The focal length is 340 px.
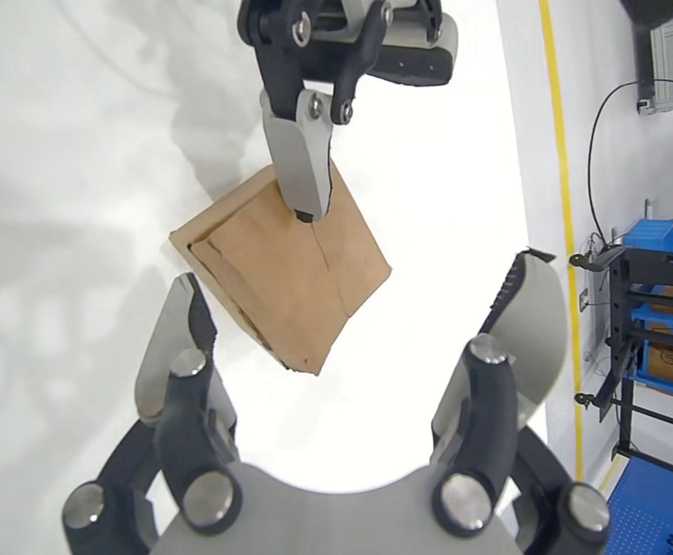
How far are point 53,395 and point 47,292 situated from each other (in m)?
0.060

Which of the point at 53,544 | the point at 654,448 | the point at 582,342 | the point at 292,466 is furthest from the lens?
the point at 654,448

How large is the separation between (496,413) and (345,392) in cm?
24.8

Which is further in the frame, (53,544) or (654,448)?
(654,448)

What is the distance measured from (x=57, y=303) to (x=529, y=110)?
184.1cm

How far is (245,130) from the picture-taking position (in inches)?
8.97

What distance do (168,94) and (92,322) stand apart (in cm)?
14.1

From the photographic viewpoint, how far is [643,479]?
2.688 m

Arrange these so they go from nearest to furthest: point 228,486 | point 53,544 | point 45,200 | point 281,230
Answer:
point 228,486 < point 281,230 < point 45,200 < point 53,544

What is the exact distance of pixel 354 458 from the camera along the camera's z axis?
1.082 ft

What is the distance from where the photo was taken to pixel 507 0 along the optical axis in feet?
4.358

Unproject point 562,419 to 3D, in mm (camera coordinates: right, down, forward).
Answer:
(1444, 928, 2136)

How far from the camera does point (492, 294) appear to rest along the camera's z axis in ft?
1.309

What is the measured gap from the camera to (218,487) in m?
0.064

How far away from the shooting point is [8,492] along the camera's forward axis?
0.193 metres

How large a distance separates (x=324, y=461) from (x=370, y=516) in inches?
10.98

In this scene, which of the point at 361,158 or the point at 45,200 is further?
the point at 361,158

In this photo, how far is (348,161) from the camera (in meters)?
0.272

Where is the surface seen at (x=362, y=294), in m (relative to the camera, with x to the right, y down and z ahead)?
(0.013, 0.010, 0.195)

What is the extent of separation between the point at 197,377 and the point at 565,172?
2.157 metres

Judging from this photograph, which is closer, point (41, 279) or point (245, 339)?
point (41, 279)

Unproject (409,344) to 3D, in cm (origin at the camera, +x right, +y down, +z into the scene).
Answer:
(6.9, 6.8, 34.2)

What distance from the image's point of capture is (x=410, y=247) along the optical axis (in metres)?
0.321
